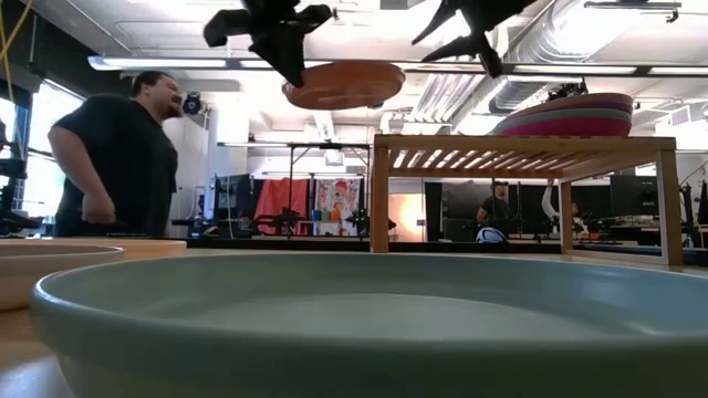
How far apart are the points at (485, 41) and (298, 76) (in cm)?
28.0
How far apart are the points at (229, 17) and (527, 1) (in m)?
0.382
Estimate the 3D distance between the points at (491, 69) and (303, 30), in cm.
27.3
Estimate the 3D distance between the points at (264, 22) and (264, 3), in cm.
2.0
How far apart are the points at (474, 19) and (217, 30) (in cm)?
34.1
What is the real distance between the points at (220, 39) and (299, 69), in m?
0.104
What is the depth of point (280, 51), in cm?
46.0
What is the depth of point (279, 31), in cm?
43.1
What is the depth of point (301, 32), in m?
0.462
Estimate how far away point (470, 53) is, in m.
0.518
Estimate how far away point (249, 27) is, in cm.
39.9
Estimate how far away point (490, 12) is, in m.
0.487
